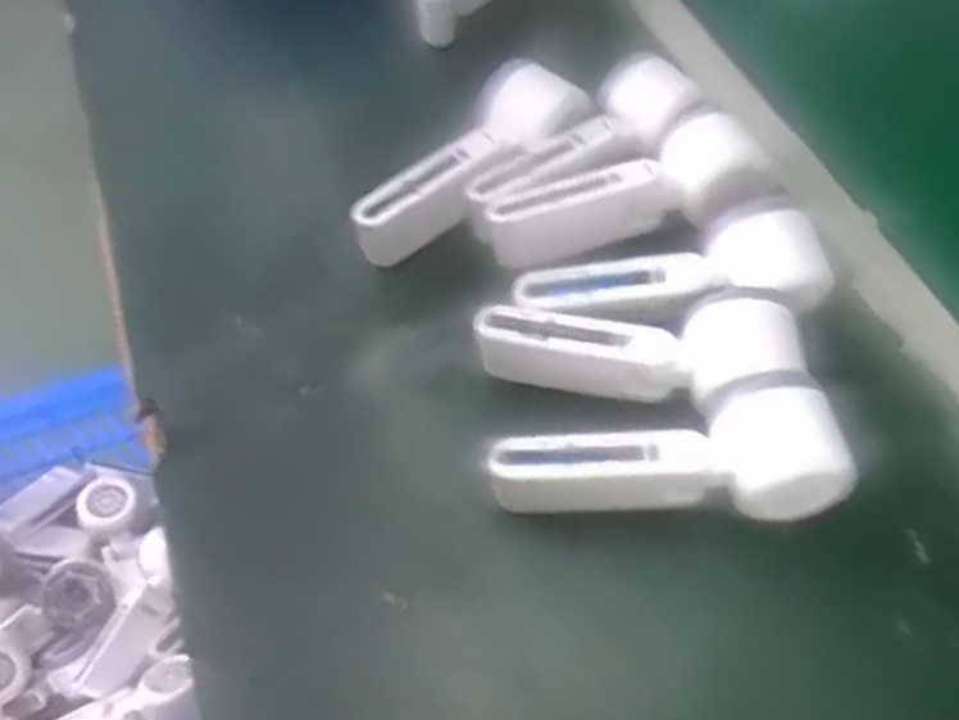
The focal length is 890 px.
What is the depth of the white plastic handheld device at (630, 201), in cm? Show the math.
Edge pixels: (496, 260), (761, 149)
Real size ≈ 16.7 cm
Apparent size = √((761 - 496)² + (260 - 149)²) = 287 px
Depth = focal length · real size / apparent size = 890 · 16.7 / 287 = 51.8 cm
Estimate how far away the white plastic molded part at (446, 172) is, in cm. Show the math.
Edge pixels: (359, 247), (563, 78)
Real size ≈ 15.9 cm
Apparent size = √((563 - 359)² + (247 - 78)²) = 265 px
Depth = focal length · real size / apparent size = 890 · 15.9 / 265 = 53.4 cm
